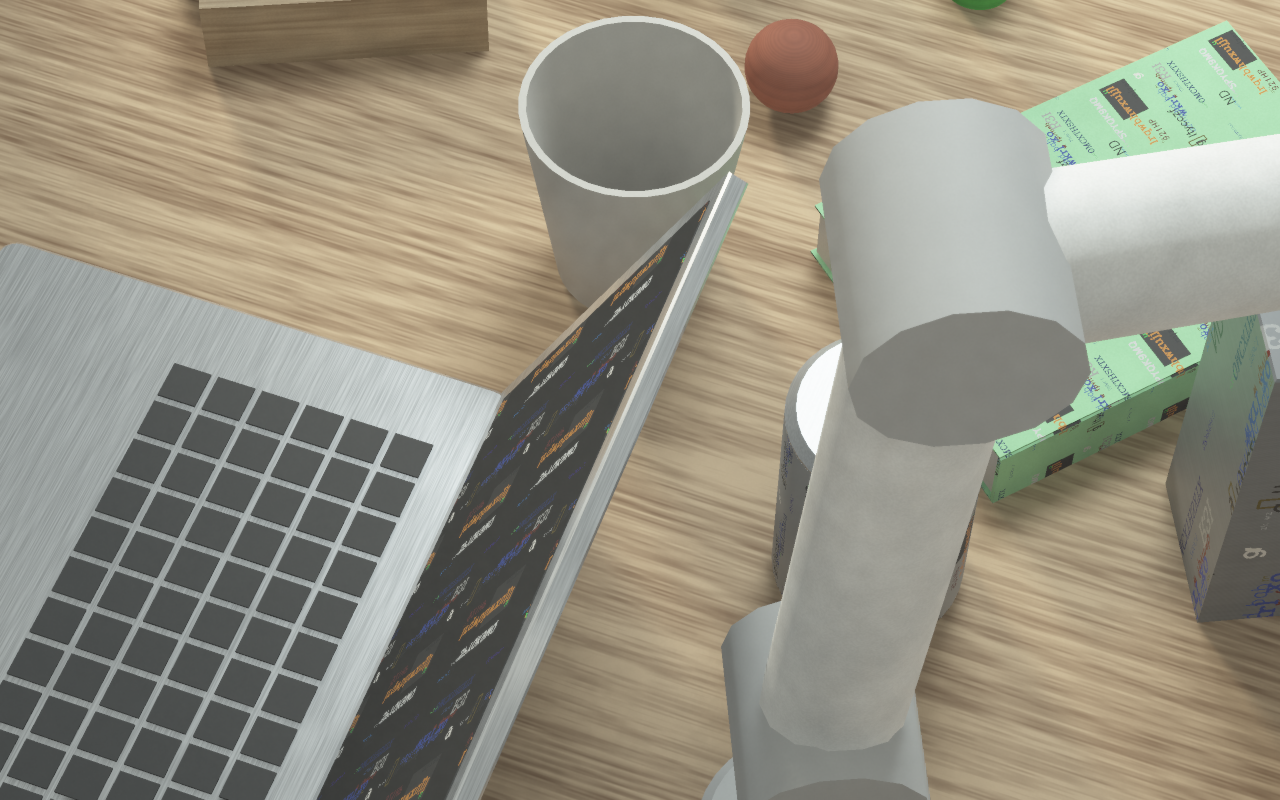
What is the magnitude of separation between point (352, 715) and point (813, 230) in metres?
0.295

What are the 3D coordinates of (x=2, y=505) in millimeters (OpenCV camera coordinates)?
(-246, 41, 1204)

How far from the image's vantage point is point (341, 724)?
1.153 meters

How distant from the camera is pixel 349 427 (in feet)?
4.016

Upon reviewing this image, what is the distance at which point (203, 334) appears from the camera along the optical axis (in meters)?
1.249

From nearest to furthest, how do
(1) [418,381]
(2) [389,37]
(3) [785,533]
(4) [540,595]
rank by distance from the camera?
(4) [540,595], (3) [785,533], (1) [418,381], (2) [389,37]

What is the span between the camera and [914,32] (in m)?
1.355

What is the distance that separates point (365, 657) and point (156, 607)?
82 mm

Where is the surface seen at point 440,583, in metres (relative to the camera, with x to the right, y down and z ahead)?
(-0.073, 0.067, 1.135)

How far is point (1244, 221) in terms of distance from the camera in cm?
82.9

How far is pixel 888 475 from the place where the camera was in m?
0.868

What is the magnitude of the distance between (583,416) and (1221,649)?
11.22 inches

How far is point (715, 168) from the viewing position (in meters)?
1.187

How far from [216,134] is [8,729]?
0.964 feet

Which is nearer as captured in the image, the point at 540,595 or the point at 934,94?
the point at 540,595

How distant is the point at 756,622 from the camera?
3.402 ft

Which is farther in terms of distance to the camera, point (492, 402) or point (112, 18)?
point (112, 18)
